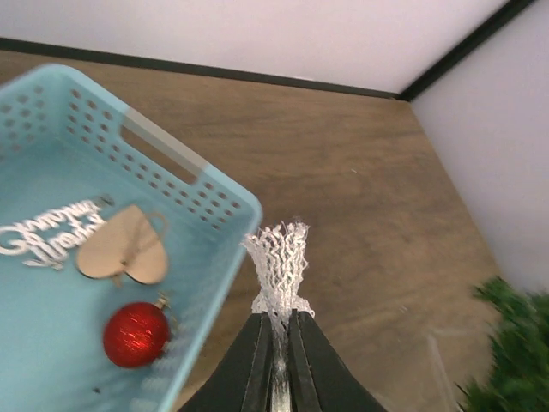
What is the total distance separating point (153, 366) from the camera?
0.886 ft

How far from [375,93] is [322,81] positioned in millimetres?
170

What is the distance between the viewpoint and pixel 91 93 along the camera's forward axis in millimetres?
273

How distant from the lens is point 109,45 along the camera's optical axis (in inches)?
16.16

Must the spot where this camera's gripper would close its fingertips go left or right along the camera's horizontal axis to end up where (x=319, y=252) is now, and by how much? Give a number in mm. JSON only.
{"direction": "right", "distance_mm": 53}

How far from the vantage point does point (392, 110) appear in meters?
0.725

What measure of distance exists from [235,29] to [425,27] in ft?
1.248

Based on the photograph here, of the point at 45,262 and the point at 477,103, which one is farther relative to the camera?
the point at 477,103

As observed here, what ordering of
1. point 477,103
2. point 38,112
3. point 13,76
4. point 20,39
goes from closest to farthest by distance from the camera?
point 38,112 < point 13,76 < point 20,39 < point 477,103

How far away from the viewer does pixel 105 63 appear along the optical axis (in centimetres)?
39.1

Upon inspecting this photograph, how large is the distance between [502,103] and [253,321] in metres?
0.801

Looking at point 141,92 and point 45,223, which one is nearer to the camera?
point 45,223

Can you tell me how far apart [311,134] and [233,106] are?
0.447 ft

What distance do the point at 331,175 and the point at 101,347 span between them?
37.5cm

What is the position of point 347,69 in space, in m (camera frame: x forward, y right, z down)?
(0.652, 0.136, -0.271)

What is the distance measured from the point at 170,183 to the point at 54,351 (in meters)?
0.164

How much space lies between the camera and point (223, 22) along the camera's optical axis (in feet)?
1.456

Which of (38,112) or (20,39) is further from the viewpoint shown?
(20,39)

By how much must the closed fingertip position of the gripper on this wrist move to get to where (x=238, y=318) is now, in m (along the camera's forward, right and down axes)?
(0.246, -0.041, 0.077)

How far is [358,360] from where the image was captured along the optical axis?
397 mm

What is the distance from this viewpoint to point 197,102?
1.444 feet

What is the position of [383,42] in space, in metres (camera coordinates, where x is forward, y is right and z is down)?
(0.614, 0.195, -0.306)

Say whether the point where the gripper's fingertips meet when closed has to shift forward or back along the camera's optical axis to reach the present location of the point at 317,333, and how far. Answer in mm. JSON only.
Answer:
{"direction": "back", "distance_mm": 18}

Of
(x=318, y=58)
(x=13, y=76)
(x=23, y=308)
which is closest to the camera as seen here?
(x=23, y=308)

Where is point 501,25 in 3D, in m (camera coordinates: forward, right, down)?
(0.658, 0.443, -0.364)

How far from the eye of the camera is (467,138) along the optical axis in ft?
2.450

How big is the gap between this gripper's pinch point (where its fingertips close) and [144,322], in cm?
19.8
